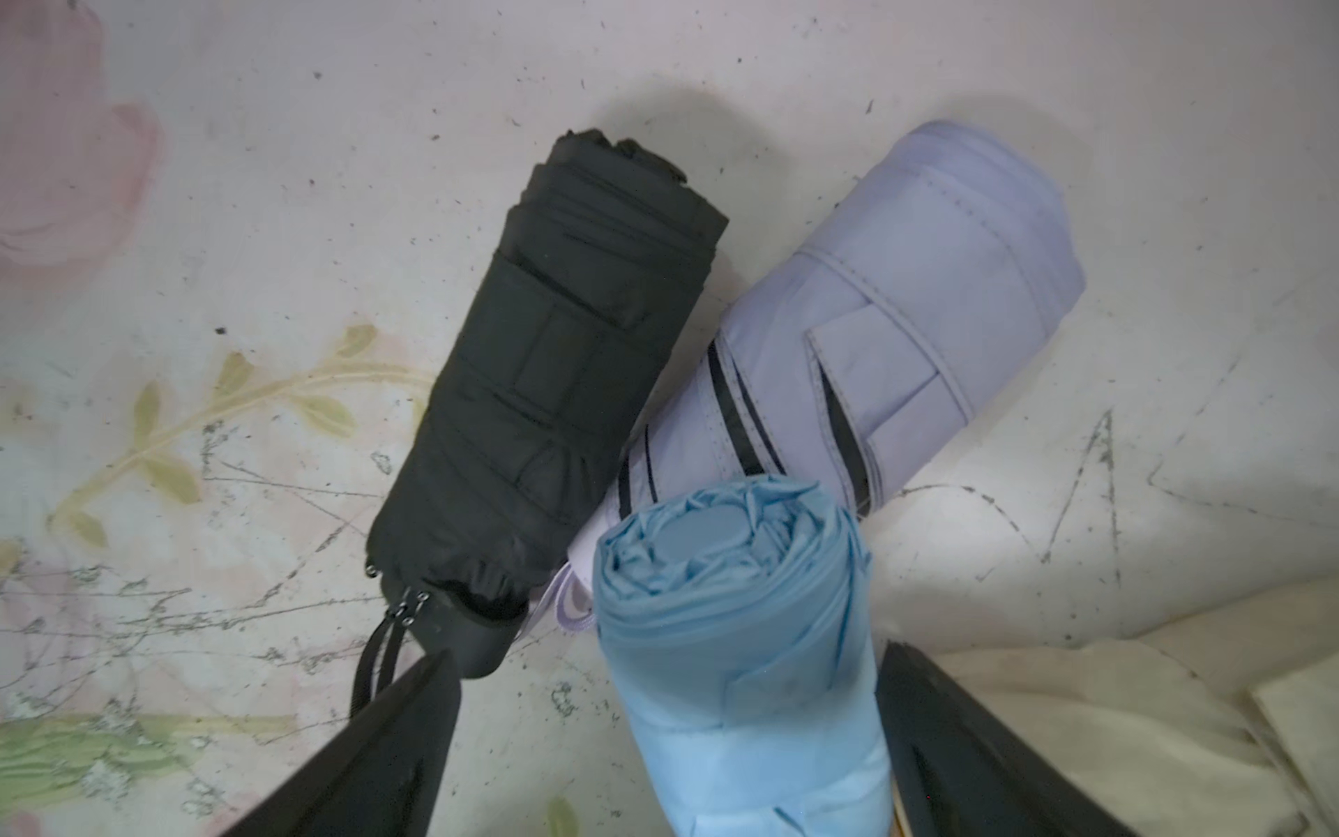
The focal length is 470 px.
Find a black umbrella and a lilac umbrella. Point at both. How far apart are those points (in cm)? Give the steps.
Black umbrella: pixel (551, 376), depth ≈ 12.4 cm
Lilac umbrella: pixel (906, 289), depth ≈ 11.6 cm
Offset across the image ≈ 9.2 cm
Depth offset = 12.4 − 11.6 = 0.8 cm
Distance = √(offset across the image² + depth offset²) = √(9.2² + 0.8²) = 9.2 cm
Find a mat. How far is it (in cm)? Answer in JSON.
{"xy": [218, 218], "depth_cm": 18.3}
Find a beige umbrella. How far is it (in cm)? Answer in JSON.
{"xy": [1073, 695], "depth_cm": 12.2}
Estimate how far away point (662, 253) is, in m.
0.119
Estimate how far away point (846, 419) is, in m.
0.119
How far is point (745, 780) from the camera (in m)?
0.102
